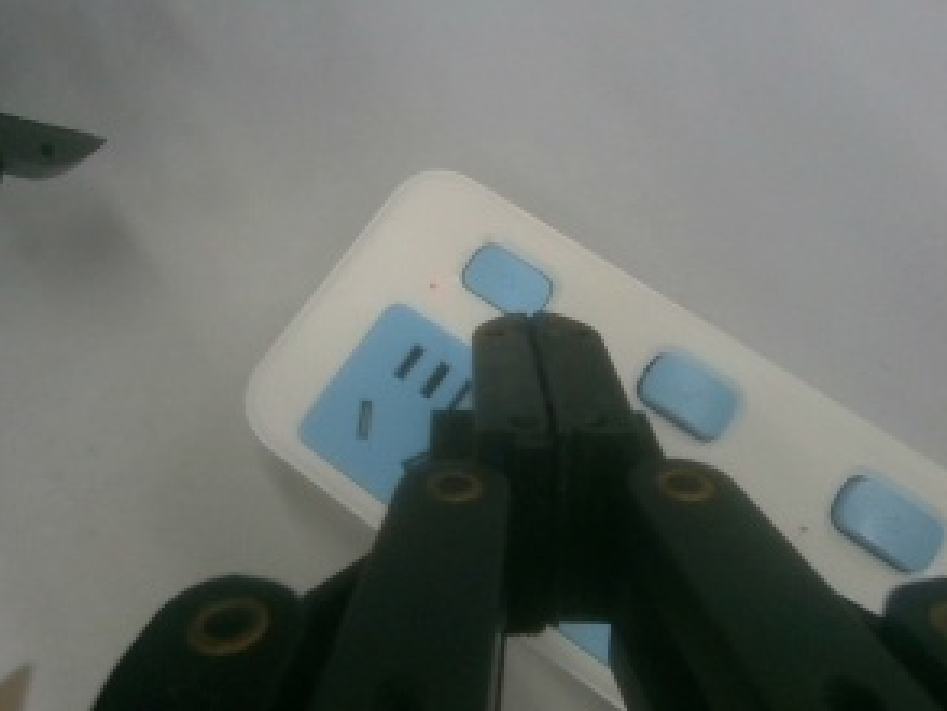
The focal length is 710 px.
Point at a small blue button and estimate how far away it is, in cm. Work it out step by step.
Pixel: (512, 286)
Edge pixels: (492, 305), (523, 259)
Apparent span = √((523 - 492)² + (305 - 259)²) = 55 px
Actual span ≈ 1.2 cm
Distance from the camera = focal length · actual span / apparent span = 710 · 1.2 / 55 = 15.5 cm
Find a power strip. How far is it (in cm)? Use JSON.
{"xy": [457, 260], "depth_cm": 14.7}
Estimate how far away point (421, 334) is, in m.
0.143
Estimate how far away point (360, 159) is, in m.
0.186
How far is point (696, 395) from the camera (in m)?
0.136
